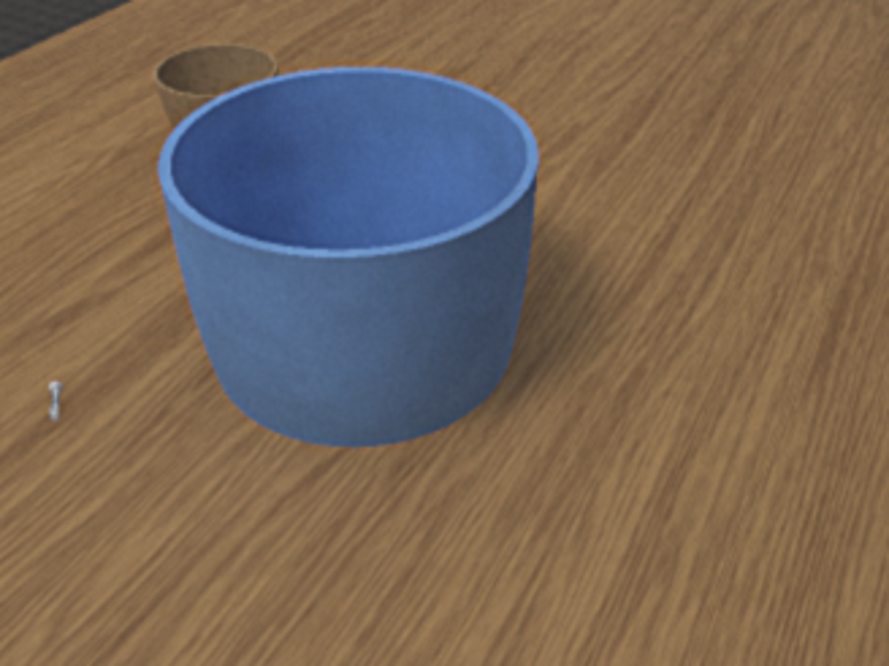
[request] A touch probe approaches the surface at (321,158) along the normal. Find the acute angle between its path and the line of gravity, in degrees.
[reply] 88 degrees.
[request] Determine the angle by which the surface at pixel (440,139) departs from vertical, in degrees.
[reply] 1 degree.
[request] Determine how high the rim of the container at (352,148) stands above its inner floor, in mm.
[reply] 90 millimeters.
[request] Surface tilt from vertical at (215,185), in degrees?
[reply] 2 degrees.
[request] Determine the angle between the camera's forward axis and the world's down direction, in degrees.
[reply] 50 degrees.
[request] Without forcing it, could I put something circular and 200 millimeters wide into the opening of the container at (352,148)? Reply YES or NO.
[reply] NO.
